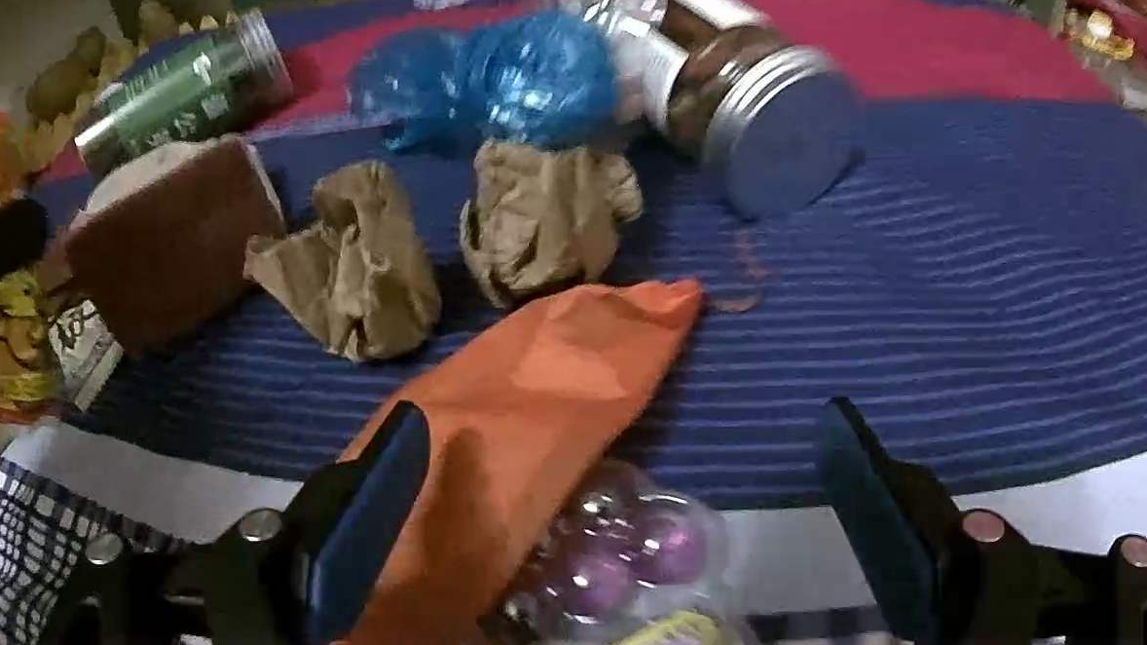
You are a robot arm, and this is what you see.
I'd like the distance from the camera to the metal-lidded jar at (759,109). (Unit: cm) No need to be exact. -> Approximately 16 centimeters.
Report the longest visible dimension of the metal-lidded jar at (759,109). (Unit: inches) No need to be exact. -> About 3 inches, I think.
